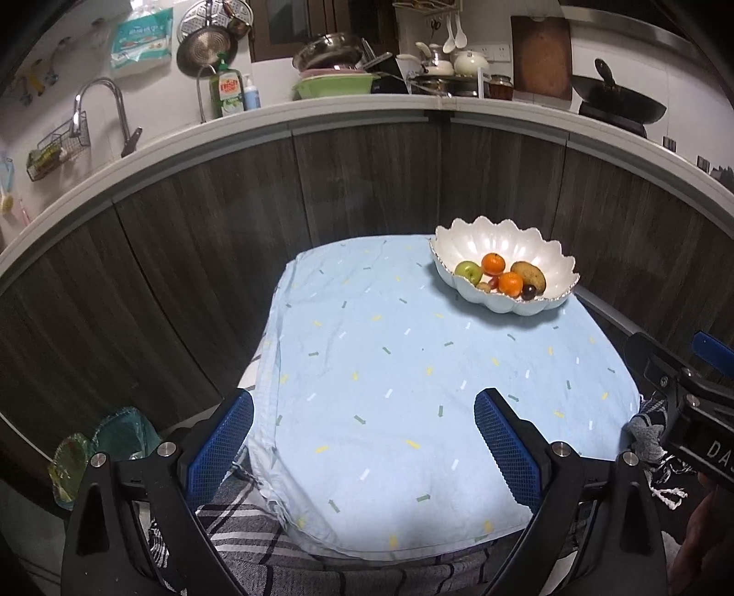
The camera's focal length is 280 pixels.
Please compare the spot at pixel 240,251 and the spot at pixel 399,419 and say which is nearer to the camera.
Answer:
The spot at pixel 399,419
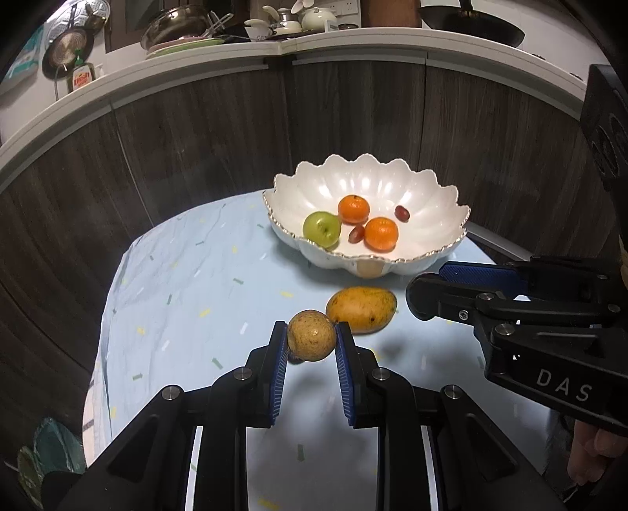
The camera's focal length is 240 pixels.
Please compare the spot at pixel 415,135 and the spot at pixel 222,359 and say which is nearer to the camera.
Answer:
The spot at pixel 222,359
